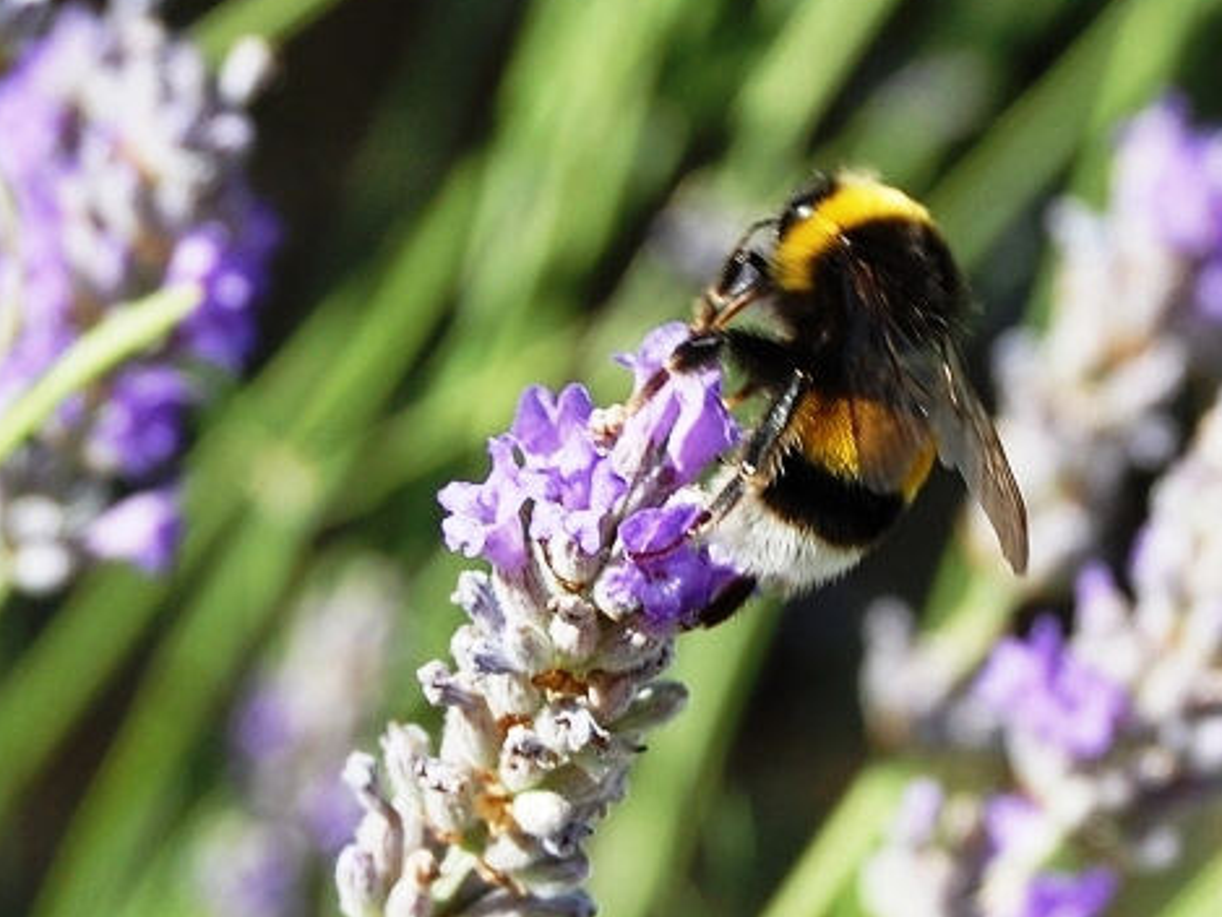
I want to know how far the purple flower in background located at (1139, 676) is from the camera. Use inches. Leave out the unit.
6.1

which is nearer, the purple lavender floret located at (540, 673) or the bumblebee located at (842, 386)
purple lavender floret

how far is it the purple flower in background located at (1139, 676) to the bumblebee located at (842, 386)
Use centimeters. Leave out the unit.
2.9

